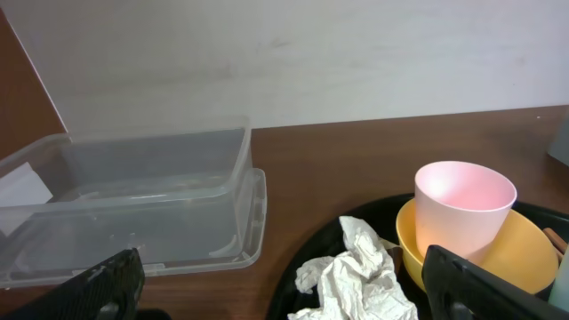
Prompt: Moving the shallow black tray located at (378, 212) away from the photo's centre by pulling: which side is the puller on, right or left?
Response: Right.

Prompt: To find the shallow black tray located at (378, 212) in a copy of this photo flipped top-to-bottom, should you look on the right or left?
Response: Right.

Prompt: If the camera had to dodge the yellow saucer located at (520, 260), which way should it dodge, right or left?
Response: Left.

